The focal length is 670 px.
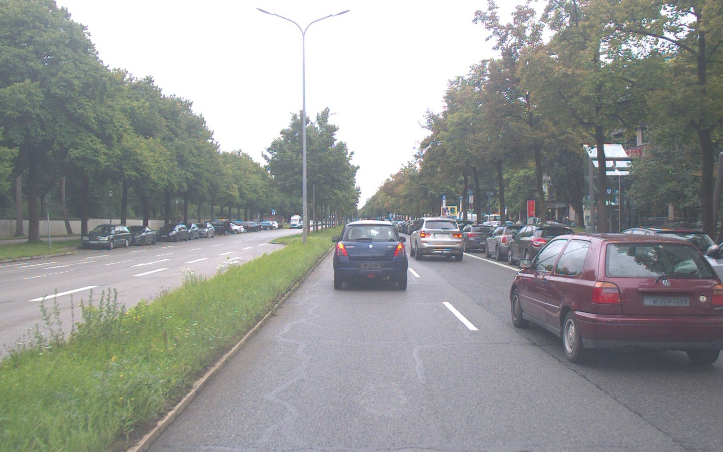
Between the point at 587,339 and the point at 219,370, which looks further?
the point at 587,339

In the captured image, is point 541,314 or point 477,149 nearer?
point 541,314

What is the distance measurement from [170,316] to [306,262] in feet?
39.0

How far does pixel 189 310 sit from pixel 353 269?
6.11 m

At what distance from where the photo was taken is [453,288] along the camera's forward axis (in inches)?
594

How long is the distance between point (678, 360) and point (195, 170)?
2288 inches

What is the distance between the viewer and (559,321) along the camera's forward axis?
7.94 metres

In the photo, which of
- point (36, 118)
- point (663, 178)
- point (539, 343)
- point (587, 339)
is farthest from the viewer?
point (663, 178)

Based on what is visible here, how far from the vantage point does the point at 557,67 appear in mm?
21818

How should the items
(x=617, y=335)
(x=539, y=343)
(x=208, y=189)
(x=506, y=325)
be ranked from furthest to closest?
(x=208, y=189) > (x=506, y=325) > (x=539, y=343) > (x=617, y=335)

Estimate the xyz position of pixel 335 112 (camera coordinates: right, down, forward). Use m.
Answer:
(-2.25, -9.46, 58.05)

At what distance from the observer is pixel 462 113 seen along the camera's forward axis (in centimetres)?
3953

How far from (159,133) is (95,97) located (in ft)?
52.8

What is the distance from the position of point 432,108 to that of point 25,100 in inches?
1162

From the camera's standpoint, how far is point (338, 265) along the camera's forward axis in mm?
14092

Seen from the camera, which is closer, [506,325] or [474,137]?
[506,325]

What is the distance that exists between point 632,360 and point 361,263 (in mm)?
7713

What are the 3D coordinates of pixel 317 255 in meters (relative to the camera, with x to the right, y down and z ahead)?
(-1.52, 0.98, 23.13)

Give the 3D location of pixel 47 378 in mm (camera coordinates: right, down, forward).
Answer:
(-2150, 999, 4636)

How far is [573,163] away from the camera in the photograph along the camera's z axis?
74.3 meters

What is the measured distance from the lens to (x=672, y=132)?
1713cm

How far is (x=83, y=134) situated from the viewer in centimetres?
3874

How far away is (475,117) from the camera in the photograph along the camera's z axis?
37183mm
